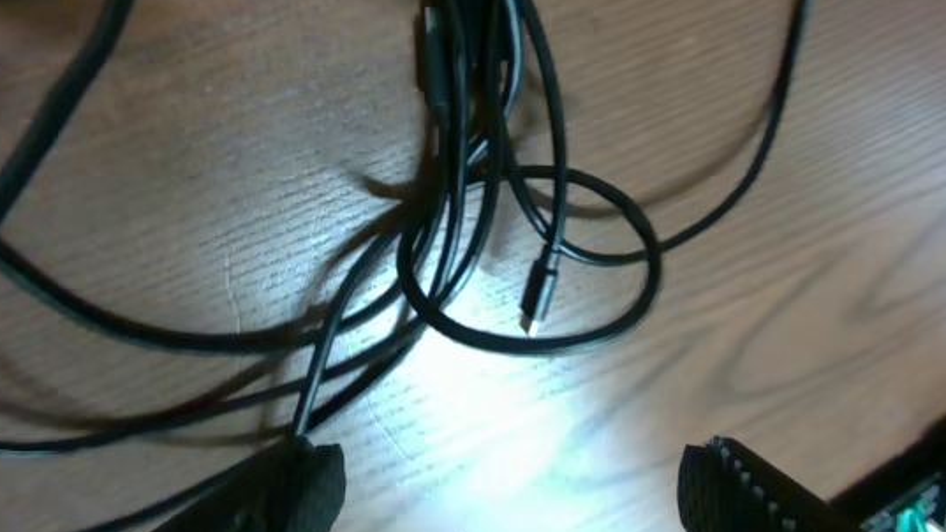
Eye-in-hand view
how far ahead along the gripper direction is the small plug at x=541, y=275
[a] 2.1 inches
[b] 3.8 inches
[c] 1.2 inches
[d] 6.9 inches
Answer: b
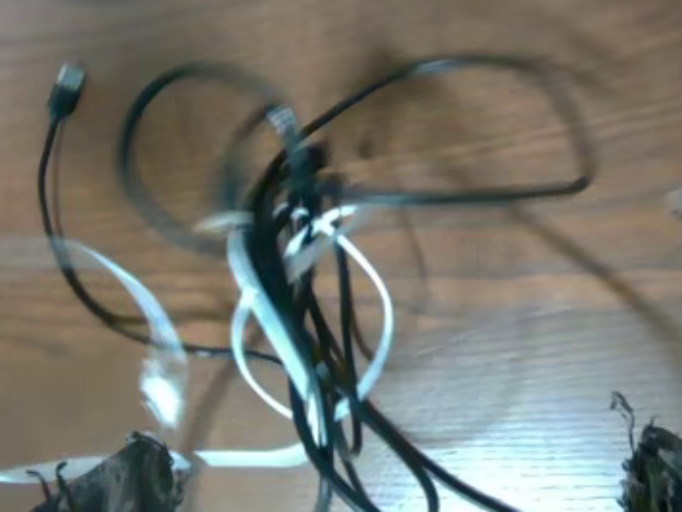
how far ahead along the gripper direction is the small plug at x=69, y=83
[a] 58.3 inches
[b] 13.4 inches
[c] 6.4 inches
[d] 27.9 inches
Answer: b
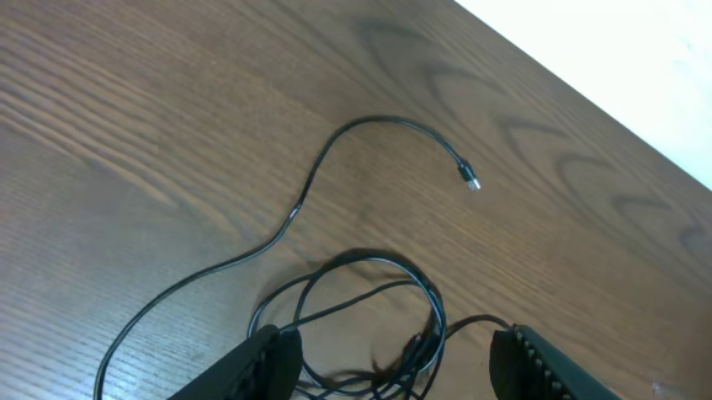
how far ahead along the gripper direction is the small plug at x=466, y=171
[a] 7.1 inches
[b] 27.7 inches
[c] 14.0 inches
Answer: c
